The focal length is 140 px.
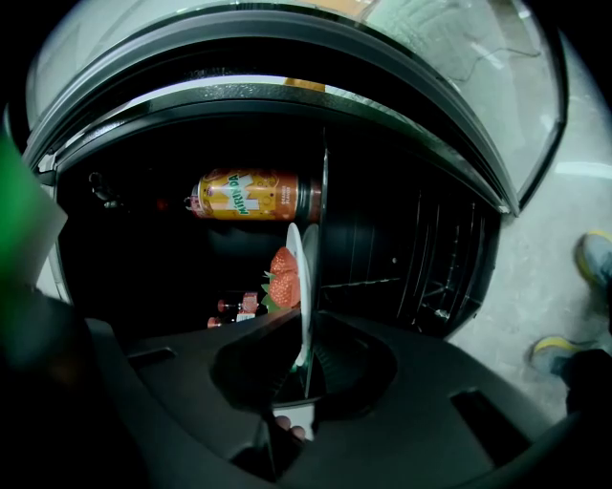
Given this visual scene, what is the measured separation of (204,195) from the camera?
0.438ft

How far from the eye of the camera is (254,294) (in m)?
0.313

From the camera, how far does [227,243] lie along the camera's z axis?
307mm

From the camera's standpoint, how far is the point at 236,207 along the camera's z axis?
0.477 ft

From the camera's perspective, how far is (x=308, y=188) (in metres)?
0.153

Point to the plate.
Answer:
[304, 278]
